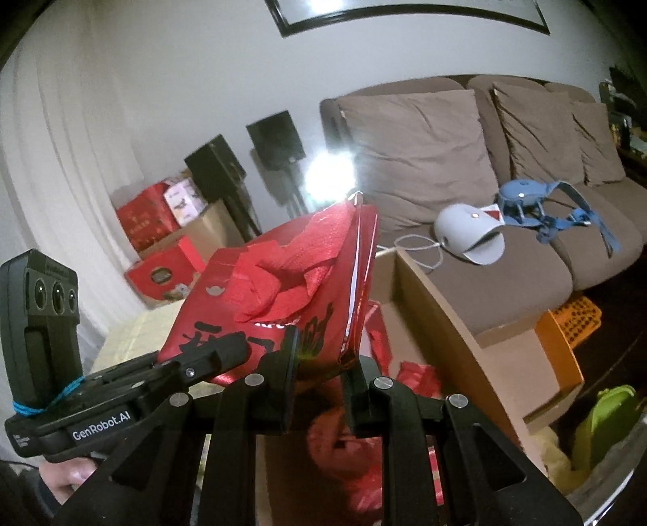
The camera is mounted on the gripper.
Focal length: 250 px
The z-distance from the camera to the point at 195,328 is 13.9 cm.
The straight-line distance between the point at 408,228 and the point at 244,350 is 76.3 cm.
When the point at 408,228 and the point at 272,166 are compared by camera distance, the farther is the point at 272,166.
